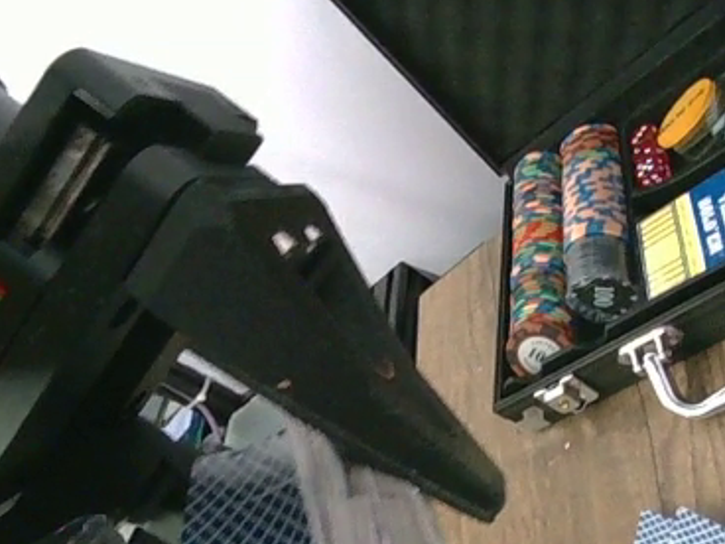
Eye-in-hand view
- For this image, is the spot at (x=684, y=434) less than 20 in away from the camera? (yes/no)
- yes
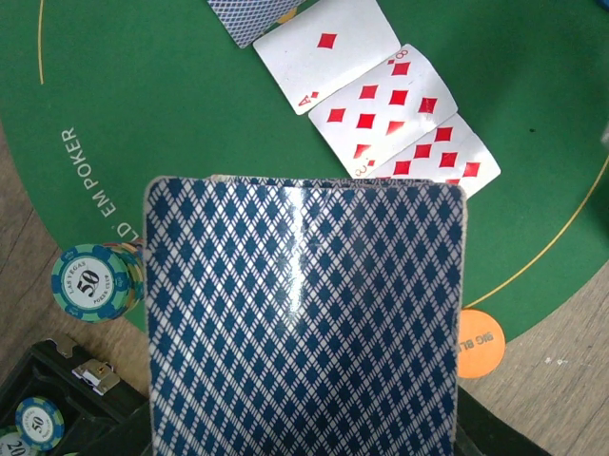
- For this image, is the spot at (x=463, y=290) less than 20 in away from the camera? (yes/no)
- yes
